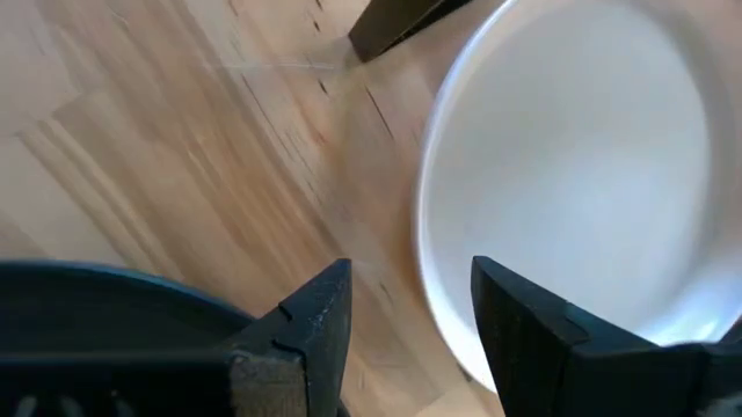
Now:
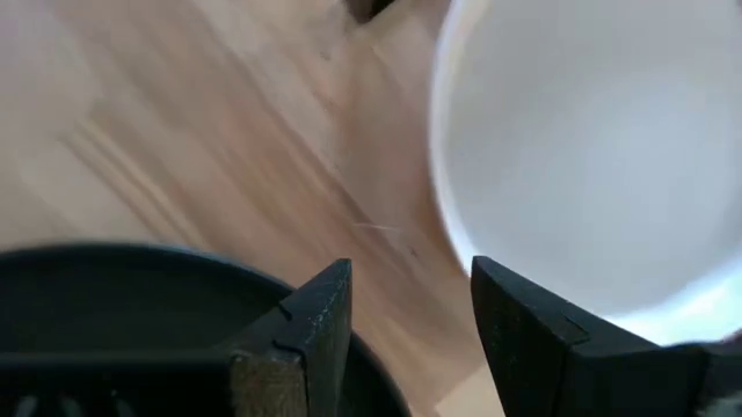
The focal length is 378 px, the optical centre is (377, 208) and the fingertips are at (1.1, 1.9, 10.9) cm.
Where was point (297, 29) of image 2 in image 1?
[297, 57]
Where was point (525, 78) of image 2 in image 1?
[514, 131]
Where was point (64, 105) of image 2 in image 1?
[29, 101]
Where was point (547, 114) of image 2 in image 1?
[529, 166]
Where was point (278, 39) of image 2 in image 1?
[276, 65]
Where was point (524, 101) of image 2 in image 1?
[510, 152]
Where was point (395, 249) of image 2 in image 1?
[366, 284]
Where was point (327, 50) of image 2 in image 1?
[325, 83]
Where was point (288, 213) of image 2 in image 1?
[263, 242]
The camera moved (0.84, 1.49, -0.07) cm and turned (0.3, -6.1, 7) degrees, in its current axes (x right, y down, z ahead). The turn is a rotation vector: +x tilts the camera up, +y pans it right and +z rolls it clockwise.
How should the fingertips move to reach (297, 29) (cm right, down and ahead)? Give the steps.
Match in image 1: (297, 57)
Lens distortion: small
Without the rotation = (297, 57) rotated by (-0.3, 6.1, -7) degrees = (321, 70)
Parallax in y = 70 - 29 = 41 px
Pixels from centre = 70 - 208 = -138 px
Depth = (focal length * move down - pixels from centre * move ahead) / parallax = (378 * 1.49 - (-138) * (-0.07)) / 41 = (563.22 - 9.66) / 41 = 553.56 / 41 = 13.5 cm
Right of the camera = (x - centre x) * depth / focal length = (297 - 377) * 13.5 / 378 = -2.9 cm
Down from the camera = (y - centre y) * depth / focal length = (29 - 208) * 13.5 / 378 = -6.4 cm
From the fingertips = (right, down, depth) - fingertips = (-2.9, -6.4, 13.5) - (1.1, 1.9, 10.9) = (-4.0, -8.3, 2.6) cm
Between the fingers? no
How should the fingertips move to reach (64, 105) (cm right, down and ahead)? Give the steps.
Match in image 1: (29, 101)
Lens distortion: small
Without the rotation = (29, 101) rotated by (-0.3, 6.1, -7) degrees = (88, 149)
Parallax in y = 149 - 105 = 44 px
Pixels from centre = 149 - 208 = -59 px
Depth = (focal length * move down - pixels from centre * move ahead) / parallax = (378 * 1.49 - (-59) * (-0.07)) / 44 = (563.22 - 4.13) / 44 = 559.09 / 44 = 12.7 cm
Right of the camera ≈ -10.7 cm
Down from the camera ≈ -3.5 cm
From the fingertips = (right, down, depth) - fingertips = (-10.7, -3.5, 12.7) - (1.1, 1.9, 10.9) = (-11.8, -5.4, 1.8) cm
Between the fingers? no
